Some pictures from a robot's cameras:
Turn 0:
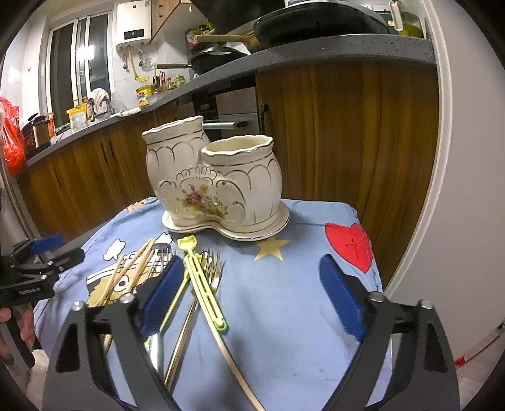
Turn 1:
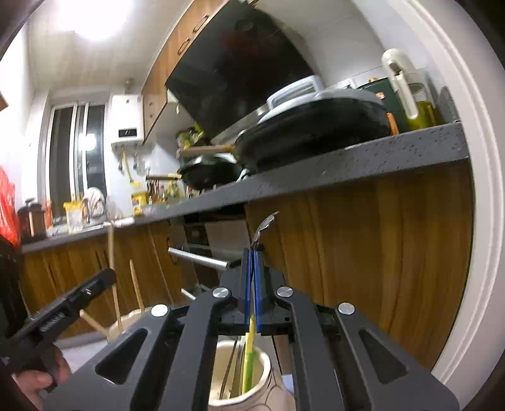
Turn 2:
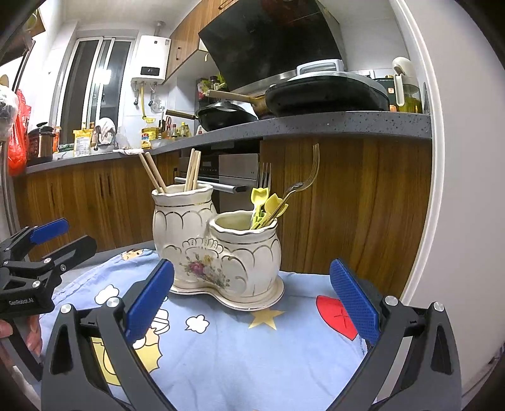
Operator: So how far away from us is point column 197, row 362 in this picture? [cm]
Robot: 14.6
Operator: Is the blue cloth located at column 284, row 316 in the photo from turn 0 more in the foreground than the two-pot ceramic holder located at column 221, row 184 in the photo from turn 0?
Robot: yes
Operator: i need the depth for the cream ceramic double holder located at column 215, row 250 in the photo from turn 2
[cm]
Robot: 20.9
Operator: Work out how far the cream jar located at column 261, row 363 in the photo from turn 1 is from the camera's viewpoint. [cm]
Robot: 12.6
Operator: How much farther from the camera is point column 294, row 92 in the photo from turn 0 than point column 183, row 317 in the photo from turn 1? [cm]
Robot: 30.1
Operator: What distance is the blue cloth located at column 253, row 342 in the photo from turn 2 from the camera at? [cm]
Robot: 17.9
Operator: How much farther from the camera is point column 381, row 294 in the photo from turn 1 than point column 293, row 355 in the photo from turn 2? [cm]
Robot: 7.9
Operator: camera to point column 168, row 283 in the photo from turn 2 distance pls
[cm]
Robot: 10.2
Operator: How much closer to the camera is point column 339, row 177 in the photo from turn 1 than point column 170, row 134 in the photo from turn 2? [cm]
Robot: 130.1
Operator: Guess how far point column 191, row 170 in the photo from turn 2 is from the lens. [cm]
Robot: 28.2
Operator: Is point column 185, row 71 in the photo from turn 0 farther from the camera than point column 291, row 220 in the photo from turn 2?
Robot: yes
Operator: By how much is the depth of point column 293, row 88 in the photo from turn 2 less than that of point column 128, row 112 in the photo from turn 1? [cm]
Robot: 114.2
